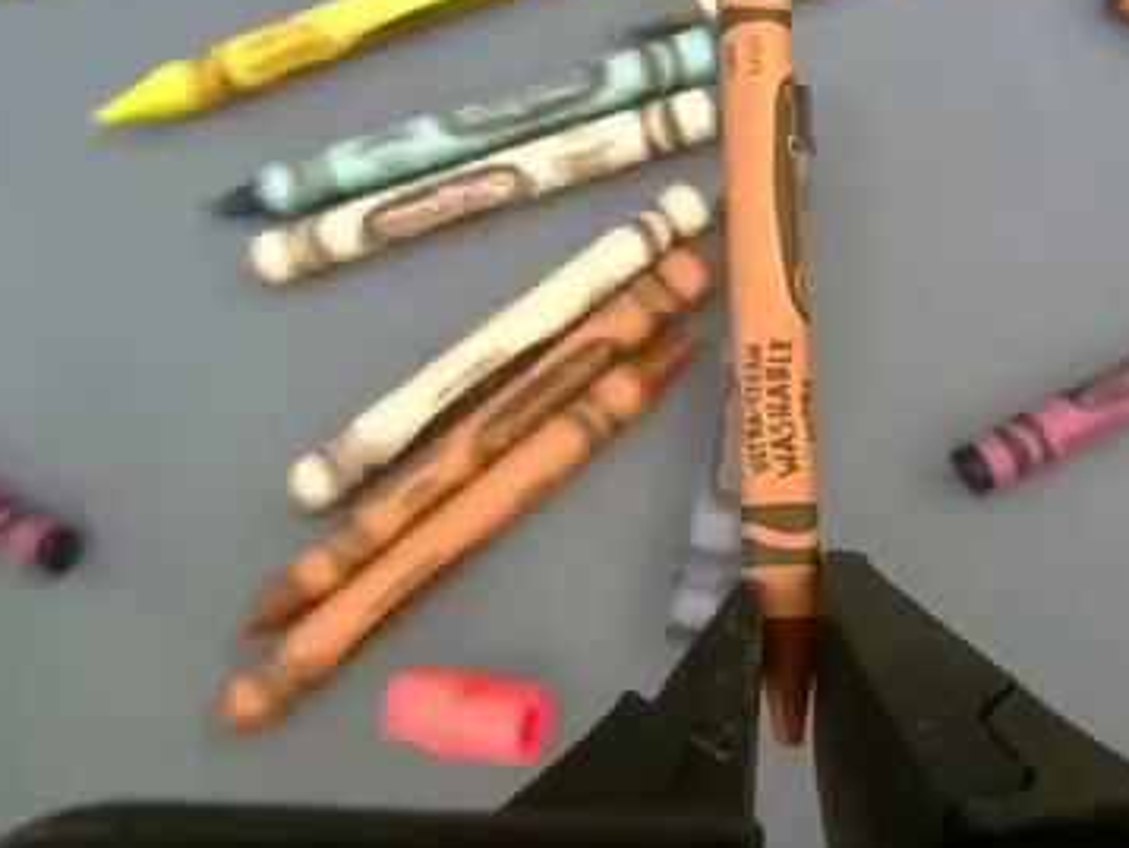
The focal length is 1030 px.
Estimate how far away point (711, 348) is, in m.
0.164
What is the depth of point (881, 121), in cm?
17.0
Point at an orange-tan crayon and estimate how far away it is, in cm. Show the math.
Pixel: (553, 452)
Endpoints: (225, 723), (685, 340)
Size in pixels = √((685 − 225)² + (723 − 340)²) = 599 px
Actual size ≈ 9.1 cm
Distance from the camera = focal length × actual size / size in pixels = 1030 × 9.1 / 599 = 15.6 cm
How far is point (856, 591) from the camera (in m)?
0.095
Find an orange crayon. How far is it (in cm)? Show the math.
Pixel: (673, 285)
Endpoints: (244, 626), (705, 259)
Size in pixels = √((705 − 244)² + (626 − 259)²) = 589 px
Actual size ≈ 9.1 cm
Distance from the camera = focal length × actual size / size in pixels = 1030 × 9.1 / 589 = 15.9 cm
